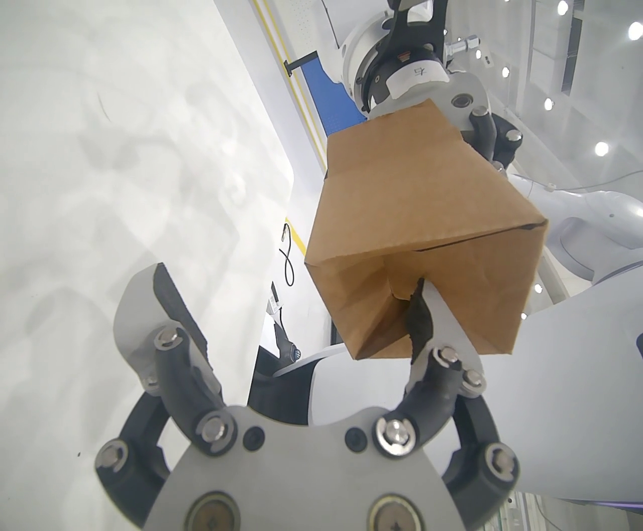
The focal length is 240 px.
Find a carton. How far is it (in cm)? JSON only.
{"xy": [422, 200], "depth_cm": 9.0}
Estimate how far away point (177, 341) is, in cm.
7.8
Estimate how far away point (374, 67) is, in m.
0.164
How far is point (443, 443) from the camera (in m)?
0.303
